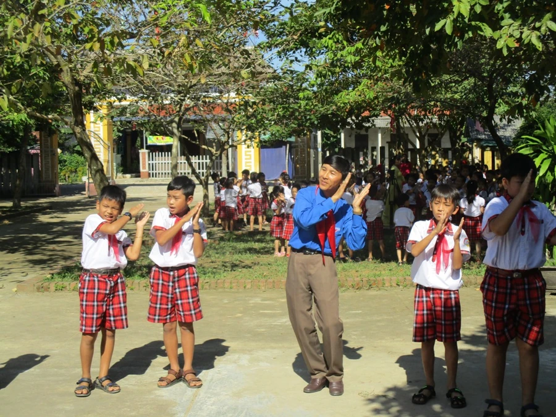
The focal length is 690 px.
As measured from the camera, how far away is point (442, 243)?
5055mm

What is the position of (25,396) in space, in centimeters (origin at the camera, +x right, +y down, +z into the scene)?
(-192, 143, 523)

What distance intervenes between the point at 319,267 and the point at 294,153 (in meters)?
30.0

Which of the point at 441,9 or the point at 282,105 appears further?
the point at 282,105

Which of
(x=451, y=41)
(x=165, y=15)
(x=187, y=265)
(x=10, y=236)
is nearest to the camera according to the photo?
(x=187, y=265)

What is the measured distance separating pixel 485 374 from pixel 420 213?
8.88 metres

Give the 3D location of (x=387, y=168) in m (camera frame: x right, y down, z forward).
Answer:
(5.33, -1.93, 33.62)

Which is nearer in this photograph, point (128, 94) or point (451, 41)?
point (451, 41)

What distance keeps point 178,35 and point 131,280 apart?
3571 mm

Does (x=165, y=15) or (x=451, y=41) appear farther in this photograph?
(x=165, y=15)

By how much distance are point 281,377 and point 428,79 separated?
3.88 metres

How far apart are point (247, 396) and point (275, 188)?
25.6 ft

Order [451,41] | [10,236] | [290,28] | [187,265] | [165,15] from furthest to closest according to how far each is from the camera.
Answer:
[10,236] > [290,28] > [165,15] > [451,41] > [187,265]

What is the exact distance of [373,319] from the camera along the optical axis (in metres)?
7.70

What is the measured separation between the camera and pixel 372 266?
11047mm

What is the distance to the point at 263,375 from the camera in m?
5.68

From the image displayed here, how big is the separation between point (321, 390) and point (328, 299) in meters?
0.73

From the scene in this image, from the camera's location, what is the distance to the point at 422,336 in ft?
16.3

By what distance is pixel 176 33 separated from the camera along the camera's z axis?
10.1 metres

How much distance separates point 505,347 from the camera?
461 cm

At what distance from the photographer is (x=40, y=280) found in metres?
9.68

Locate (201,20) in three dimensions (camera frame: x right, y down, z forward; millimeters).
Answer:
(-1214, -2974, 10867)

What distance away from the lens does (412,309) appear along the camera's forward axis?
812 cm
